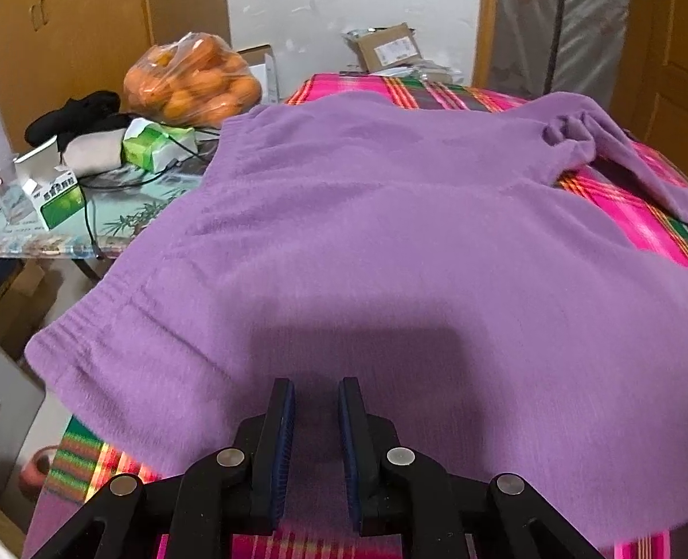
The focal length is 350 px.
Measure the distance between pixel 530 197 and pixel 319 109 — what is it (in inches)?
8.19

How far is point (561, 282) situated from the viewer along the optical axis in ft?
0.549

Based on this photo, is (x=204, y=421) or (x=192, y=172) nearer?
(x=204, y=421)

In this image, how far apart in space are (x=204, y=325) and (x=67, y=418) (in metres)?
1.017

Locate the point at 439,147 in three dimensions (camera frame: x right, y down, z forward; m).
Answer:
(0.077, -0.106, 0.264)

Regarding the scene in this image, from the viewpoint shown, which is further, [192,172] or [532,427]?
[192,172]

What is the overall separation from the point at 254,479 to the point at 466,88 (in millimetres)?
647

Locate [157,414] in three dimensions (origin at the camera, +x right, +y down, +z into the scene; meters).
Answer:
(-0.070, 0.051, 0.114)

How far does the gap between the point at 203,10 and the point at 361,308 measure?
126.8 centimetres

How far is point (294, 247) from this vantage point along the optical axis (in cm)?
17.7

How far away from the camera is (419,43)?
109.9 cm

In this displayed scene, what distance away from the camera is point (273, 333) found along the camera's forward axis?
142 mm

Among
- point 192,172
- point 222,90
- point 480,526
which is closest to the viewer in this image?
point 480,526

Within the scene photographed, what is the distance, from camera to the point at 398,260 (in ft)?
0.562

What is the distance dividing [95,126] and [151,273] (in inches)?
25.66

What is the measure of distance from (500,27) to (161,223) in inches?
66.44

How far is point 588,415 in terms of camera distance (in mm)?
116

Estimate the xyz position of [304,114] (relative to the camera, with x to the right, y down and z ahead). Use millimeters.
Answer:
(-34, -152, 299)

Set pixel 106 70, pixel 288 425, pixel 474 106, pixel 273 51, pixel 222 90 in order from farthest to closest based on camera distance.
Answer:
pixel 273 51 > pixel 106 70 > pixel 222 90 > pixel 474 106 > pixel 288 425

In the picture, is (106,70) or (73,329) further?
(106,70)

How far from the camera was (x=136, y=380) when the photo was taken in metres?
0.121

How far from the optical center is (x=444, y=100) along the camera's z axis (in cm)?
44.5

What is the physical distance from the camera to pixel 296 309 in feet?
0.491
